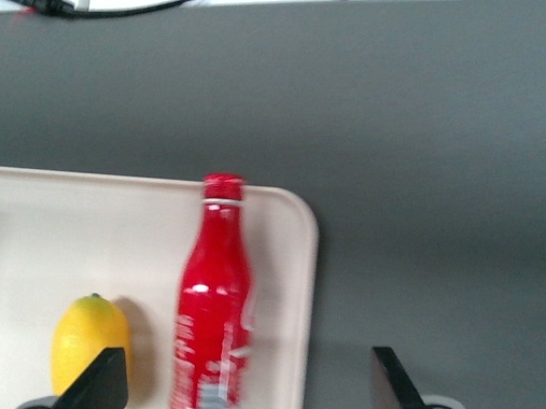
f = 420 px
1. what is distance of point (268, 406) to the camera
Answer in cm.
Roughly 29.5 centimeters from the viewpoint.
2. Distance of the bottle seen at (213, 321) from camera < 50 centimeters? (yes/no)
yes
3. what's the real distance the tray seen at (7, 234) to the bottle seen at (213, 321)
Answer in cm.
Just about 20.5 centimeters.
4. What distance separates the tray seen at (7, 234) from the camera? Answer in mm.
Depth: 340 millimeters.
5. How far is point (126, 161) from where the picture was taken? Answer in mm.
Estimated at 334 millimeters.
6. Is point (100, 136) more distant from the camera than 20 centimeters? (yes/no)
yes
